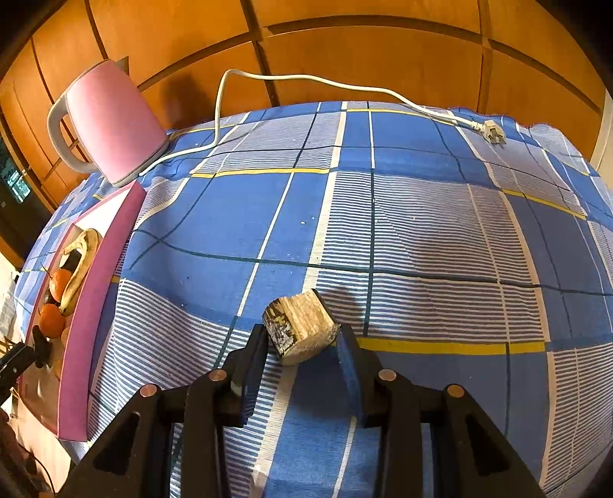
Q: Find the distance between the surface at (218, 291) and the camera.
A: 15.2 cm
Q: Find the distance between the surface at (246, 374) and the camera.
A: 7.7 cm
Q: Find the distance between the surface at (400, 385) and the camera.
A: 7.0 cm
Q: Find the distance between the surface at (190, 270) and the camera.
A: 16.5 cm
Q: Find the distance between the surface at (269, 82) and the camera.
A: 32.7 cm
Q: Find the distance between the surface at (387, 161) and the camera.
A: 20.1 cm
